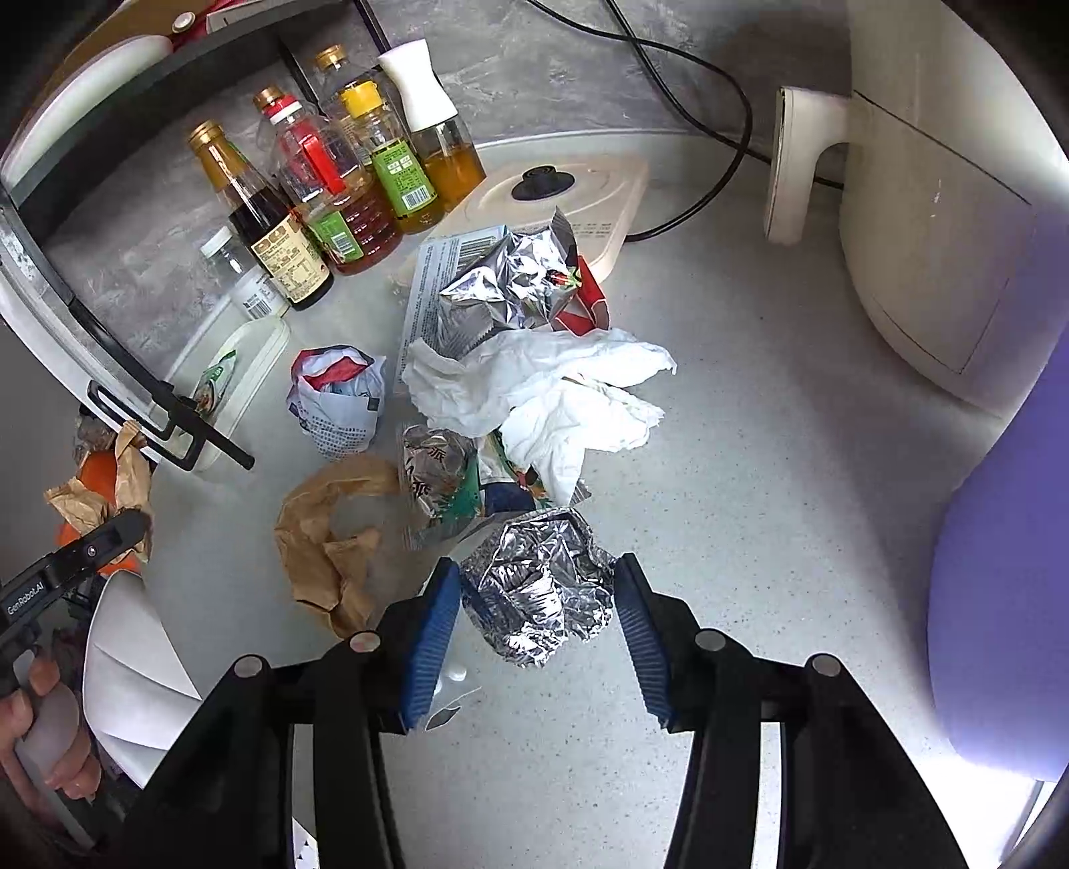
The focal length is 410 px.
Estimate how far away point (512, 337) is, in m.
0.151
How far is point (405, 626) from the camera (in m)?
0.080
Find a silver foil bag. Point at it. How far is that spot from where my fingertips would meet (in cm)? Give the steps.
Where the fingertips would meet: pixel (538, 571), depth ≈ 12.9 cm
Silver foil bag: pixel (536, 580), depth ≈ 11.3 cm
Ahead = object depth - fingertip depth = 11.3 - 12.9 = -1.6 cm
Right of the fingertips ≈ -0.1 cm
Down from the fingertips ≈ -0.2 cm
Distance = √(ahead² + right² + down²) = √((-1.6)² + (-0.1)² + (-0.2)²) = 1.6 cm
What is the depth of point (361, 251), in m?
0.355
